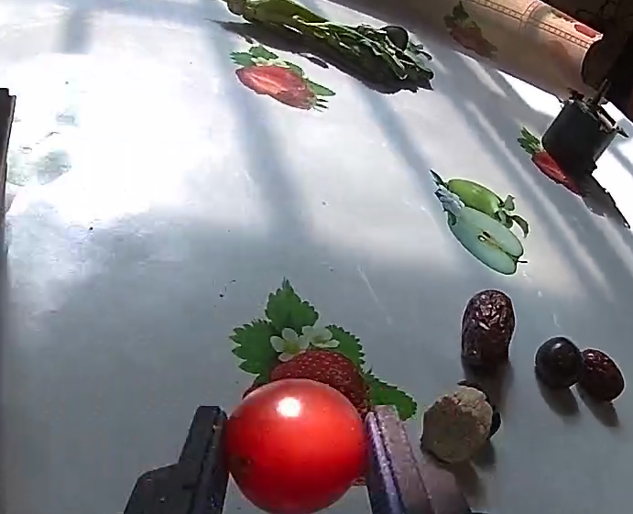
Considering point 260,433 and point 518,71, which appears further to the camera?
point 518,71

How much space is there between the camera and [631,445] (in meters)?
0.26

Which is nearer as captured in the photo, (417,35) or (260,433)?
(260,433)

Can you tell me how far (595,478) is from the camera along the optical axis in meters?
0.24

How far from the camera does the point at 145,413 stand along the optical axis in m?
0.18

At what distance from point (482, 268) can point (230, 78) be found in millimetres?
205

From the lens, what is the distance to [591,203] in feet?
1.49

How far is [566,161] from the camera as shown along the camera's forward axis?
0.48 m

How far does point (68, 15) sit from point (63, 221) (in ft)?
0.73

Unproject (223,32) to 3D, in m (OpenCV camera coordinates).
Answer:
(-0.073, -0.178, 0.417)

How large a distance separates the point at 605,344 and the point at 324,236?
7.46 inches

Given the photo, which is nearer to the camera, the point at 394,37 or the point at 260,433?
the point at 260,433

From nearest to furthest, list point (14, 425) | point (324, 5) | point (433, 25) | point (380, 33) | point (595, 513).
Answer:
point (14, 425) < point (595, 513) < point (380, 33) < point (324, 5) < point (433, 25)

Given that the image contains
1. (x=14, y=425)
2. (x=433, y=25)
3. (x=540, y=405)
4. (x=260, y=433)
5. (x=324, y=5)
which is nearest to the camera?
(x=260, y=433)

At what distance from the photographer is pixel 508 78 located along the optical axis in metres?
0.61

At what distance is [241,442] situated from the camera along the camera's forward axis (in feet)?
0.35

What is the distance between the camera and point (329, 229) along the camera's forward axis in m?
0.29

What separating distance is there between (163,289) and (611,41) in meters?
1.58

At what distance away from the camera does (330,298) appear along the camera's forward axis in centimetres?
25.5

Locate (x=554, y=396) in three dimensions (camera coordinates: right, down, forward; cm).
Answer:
(12.3, 7.1, 26.5)

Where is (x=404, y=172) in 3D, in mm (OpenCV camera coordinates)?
(57, -54, 358)

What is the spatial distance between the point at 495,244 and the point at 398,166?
3.15 inches

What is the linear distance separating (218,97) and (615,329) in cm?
29.6
